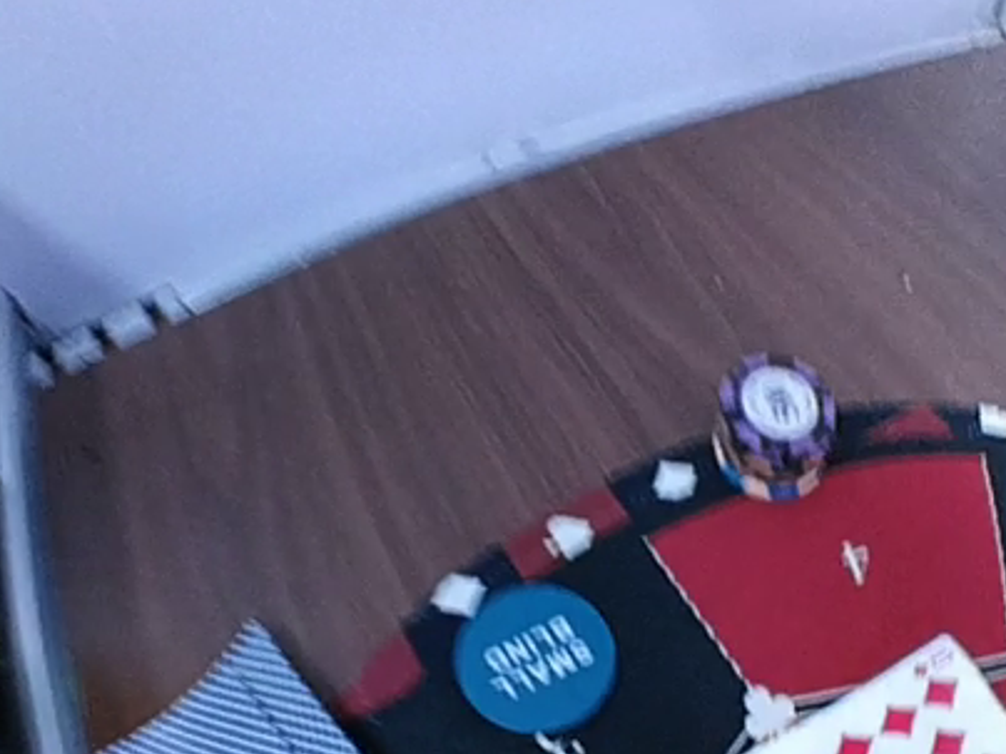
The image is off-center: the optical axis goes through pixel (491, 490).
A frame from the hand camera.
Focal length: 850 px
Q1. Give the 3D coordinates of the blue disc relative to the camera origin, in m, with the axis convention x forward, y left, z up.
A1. 0.256, -0.013, -0.052

